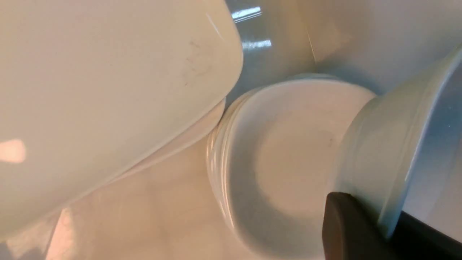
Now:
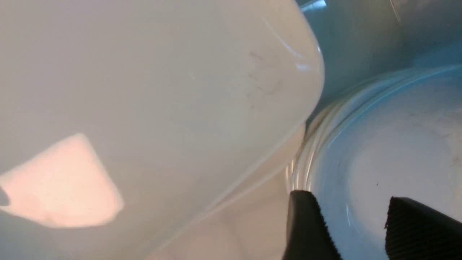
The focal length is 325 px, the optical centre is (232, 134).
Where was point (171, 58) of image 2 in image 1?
[124, 33]
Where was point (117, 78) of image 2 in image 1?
[74, 41]
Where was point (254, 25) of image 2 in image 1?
[195, 19]
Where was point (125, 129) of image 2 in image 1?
[73, 85]
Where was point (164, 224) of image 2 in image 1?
[94, 173]
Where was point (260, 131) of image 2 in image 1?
[189, 104]
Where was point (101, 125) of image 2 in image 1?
[52, 78]
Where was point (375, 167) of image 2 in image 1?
[276, 145]
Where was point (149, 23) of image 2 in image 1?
out of view
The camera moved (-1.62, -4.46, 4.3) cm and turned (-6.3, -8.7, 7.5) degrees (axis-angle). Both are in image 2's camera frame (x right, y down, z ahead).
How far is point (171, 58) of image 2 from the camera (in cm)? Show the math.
Same point in image 1: (124, 33)
Lens distortion: small
With the camera's turn undone = (124, 33) rotated by (6.3, 8.7, -7.5) degrees = (159, 9)
Disparity in y = 9 - 58 = -49 px
Pixels from centre = 9 - 134 = -125 px
Depth = (focal length × move down - pixels from centre × move ahead) / disparity = (325 × (-4.46) - (-125) × 4.3) / (-49) = (-1449.5 - (-537.5)) / (-49) = -912 / (-49) = 18.6 cm
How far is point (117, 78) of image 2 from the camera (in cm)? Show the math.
Same point in image 1: (74, 41)
Lens distortion: small
With the camera's turn undone = (74, 41) rotated by (6.3, 8.7, -7.5) degrees = (115, 26)
Disparity in y = 26 - 78 = -52 px
Pixels from centre = 26 - 134 = -108 px
Depth = (focal length × move down - pixels from centre × move ahead) / disparity = (325 × (-4.46) - (-108) × 4.3) / (-52) = (-1449.5 - (-464.4)) / (-52) = -985.1 / (-52) = 18.9 cm
